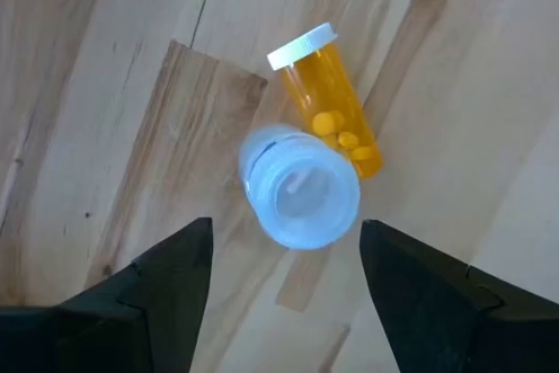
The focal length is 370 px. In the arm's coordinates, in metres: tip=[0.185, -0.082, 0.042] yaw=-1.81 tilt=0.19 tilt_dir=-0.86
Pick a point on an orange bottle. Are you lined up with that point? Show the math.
Orange bottle: at (331, 101)
Where the gripper would land: (294, 237)
Gap right in the image ≈ 0.023 m
Gap up in the image ≈ 0.040 m
Image right, in the arm's axes = (cos(yaw), sin(yaw)) = (cos(-1.81), sin(-1.81)) = (-0.237, -0.972)
Image up, in the arm's axes = (-sin(yaw), cos(yaw)) = (0.972, -0.237)
Move = gap right · image right + gap up · image up = 0.023 · (-0.237, -0.972) + 0.040 · (0.972, -0.237) = (0.033, -0.032) m
Goal = tip + move = (0.185, -0.082) + (0.033, -0.032) = (0.218, -0.114) m
Distance to move = √(0.033² + (-0.032)²) = 0.046 m
Lined up (within 0.02 m)? 0.046 ≥ 0.02, so no
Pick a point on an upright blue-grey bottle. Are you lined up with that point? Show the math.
Upright blue-grey bottle: at (300, 187)
Where the gripper would land: (294, 237)
Gap right in the image ≈ 0.003 m
Gap up in the image ≈ 0.014 m
Image right, in the arm's axes = (cos(yaw), sin(yaw)) = (cos(-1.81), sin(-1.81)) = (-0.237, -0.972)
Image up, in the arm's axes = (-sin(yaw), cos(yaw)) = (0.972, -0.237)
Move = gap right · image right + gap up · image up = 0.003 · (-0.237, -0.972) + 0.014 · (0.972, -0.237) = (0.013, -0.006) m
Goal = tip + move = (0.185, -0.082) + (0.013, -0.006) = (0.198, -0.088) m
Distance to move = √(0.013² + (-0.006)²) = 0.014 m
Lined up (within 0.02 m)? 0.014 < 0.02, so yes
